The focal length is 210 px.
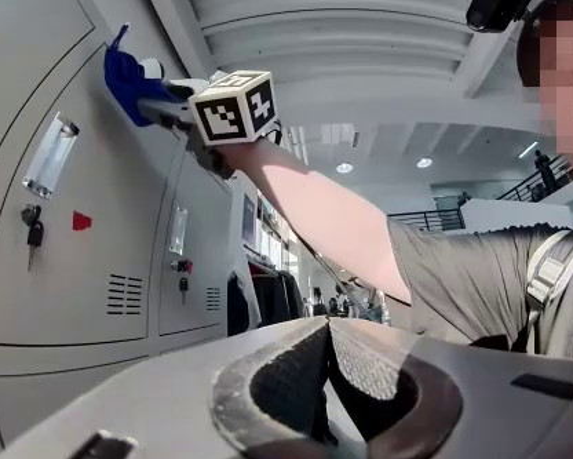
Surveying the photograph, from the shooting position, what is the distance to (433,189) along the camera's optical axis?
5.78 metres

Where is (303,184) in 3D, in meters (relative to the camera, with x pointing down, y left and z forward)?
(-0.062, -0.022, 0.277)

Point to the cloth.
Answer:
(130, 80)

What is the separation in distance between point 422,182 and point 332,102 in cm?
636.8

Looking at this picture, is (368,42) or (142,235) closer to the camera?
(142,235)

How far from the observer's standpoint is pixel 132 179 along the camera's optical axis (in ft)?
1.07

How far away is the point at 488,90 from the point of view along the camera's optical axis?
993mm

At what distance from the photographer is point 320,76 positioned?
1.24 meters

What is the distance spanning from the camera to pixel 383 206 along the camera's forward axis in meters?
6.08

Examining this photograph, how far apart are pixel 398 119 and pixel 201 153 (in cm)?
150.6

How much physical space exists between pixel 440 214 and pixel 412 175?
160.2cm

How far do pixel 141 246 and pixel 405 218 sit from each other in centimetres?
695.8

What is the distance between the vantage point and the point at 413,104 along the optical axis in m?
1.13

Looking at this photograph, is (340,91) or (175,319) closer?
(175,319)

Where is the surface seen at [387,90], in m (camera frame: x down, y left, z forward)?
(-0.964, -0.663, 1.141)

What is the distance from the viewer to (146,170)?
1.173ft

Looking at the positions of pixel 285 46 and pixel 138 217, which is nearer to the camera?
pixel 138 217

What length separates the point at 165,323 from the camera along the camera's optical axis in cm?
37.6
